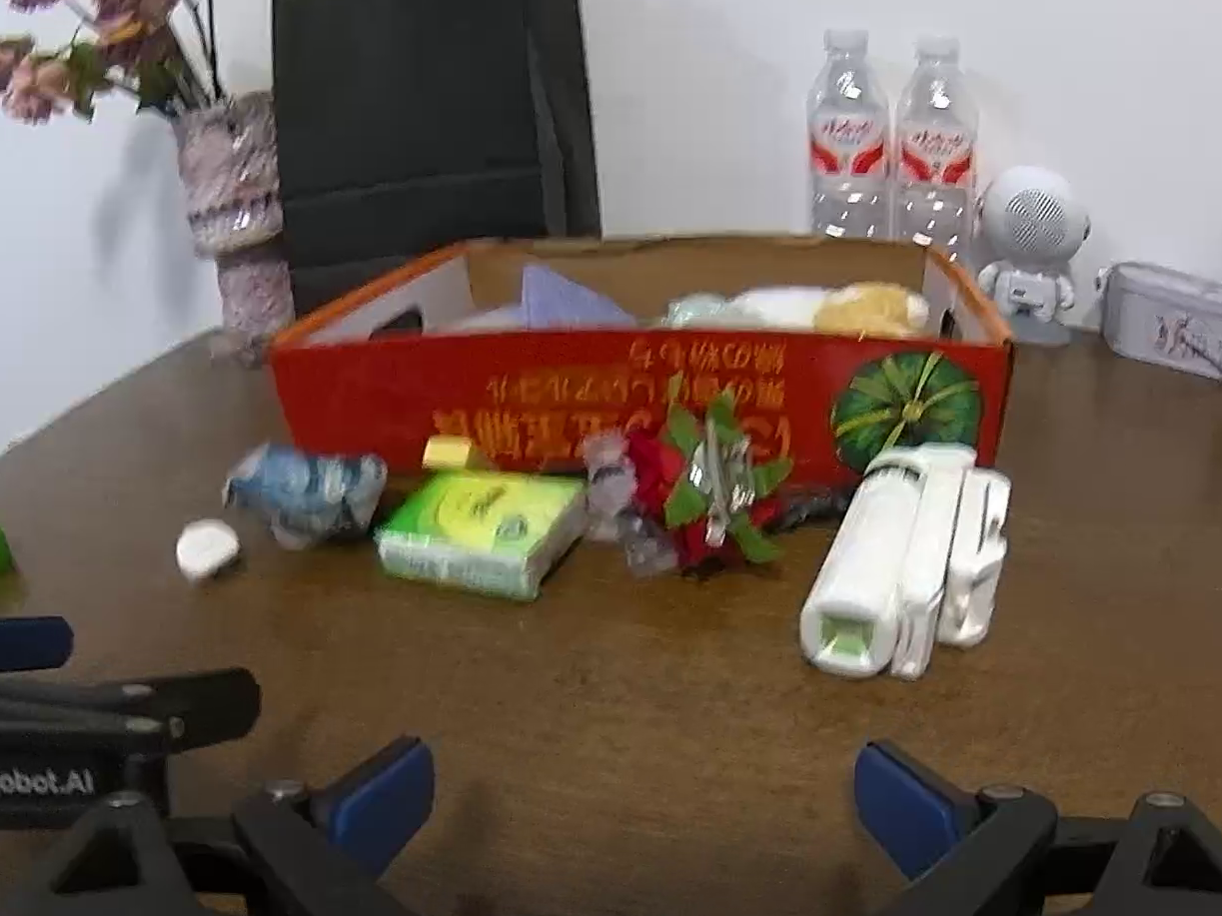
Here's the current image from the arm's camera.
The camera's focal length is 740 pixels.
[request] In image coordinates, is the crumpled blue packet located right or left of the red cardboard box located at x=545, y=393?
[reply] left
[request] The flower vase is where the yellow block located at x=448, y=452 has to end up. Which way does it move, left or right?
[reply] left
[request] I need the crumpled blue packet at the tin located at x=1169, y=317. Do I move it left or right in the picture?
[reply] right
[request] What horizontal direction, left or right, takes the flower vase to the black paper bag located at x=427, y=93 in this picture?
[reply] right
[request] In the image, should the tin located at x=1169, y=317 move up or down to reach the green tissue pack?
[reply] down
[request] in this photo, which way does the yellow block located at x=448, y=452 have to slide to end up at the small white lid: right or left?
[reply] left
